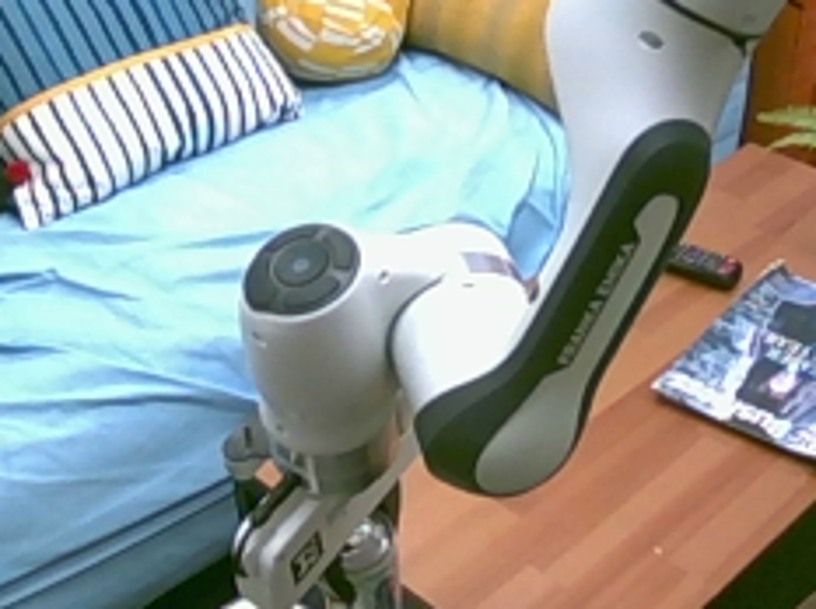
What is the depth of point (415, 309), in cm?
83.8
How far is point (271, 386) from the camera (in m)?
0.831
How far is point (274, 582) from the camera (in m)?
0.899
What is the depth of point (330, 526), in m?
0.937
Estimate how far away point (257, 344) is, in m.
0.813
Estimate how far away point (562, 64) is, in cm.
75.7
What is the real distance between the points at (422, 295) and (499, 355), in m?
0.078
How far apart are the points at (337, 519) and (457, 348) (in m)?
0.199
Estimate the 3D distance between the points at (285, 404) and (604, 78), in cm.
27.7
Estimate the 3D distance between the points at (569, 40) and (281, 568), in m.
0.389
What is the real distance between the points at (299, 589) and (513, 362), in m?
0.264
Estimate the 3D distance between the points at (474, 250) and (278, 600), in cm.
26.6
